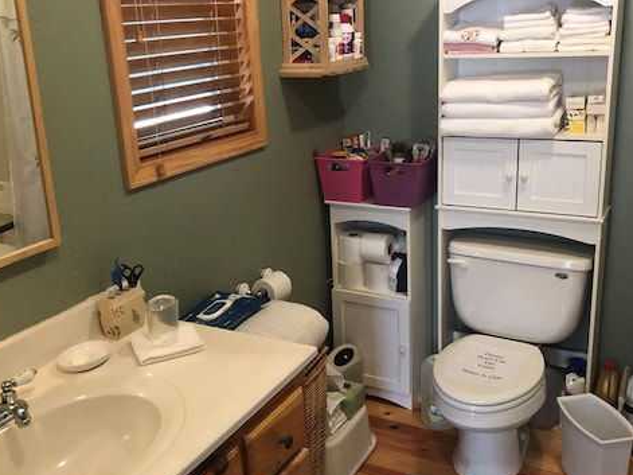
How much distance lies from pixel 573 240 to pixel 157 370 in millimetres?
1511

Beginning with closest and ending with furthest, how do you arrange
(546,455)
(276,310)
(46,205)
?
1. (46,205)
2. (276,310)
3. (546,455)

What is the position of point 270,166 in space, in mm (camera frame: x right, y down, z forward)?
(-155, -241, 2359)

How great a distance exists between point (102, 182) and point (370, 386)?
151cm

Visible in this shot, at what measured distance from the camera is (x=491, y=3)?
238 centimetres

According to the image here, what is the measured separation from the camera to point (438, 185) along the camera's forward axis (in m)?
2.45

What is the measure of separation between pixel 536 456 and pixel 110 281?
162cm

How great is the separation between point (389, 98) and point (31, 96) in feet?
4.90

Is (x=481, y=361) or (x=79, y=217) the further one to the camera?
(x=481, y=361)

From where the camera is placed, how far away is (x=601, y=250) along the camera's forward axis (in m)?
2.34

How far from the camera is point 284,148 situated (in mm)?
2421

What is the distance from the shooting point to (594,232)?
2.25 metres

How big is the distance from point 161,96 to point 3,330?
29.7 inches

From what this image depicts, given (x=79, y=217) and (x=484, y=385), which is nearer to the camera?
(x=79, y=217)

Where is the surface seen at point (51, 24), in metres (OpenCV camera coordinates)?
(-0.59, -0.47, 1.55)

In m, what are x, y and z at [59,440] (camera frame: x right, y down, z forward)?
(-0.53, 0.42, 1.45)

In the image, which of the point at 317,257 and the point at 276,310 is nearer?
the point at 276,310

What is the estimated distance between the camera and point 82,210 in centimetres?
168

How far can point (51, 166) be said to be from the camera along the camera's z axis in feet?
5.23

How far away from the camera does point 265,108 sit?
2.29 meters

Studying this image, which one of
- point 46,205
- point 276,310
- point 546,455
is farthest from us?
point 546,455

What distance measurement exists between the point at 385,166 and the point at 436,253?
1.56 ft

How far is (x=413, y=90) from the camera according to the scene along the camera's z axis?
263 cm
